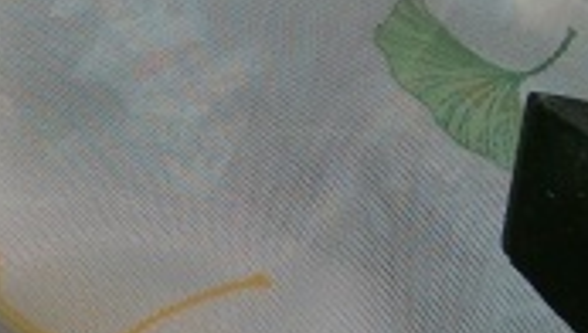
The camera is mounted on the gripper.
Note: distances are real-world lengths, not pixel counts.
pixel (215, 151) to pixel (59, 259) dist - 1.9 inches
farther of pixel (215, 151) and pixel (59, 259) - pixel (215, 151)
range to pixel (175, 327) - 6.1 inches
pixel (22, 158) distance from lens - 6.5 inches
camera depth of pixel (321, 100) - 7.8 inches
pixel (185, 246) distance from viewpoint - 6.6 inches
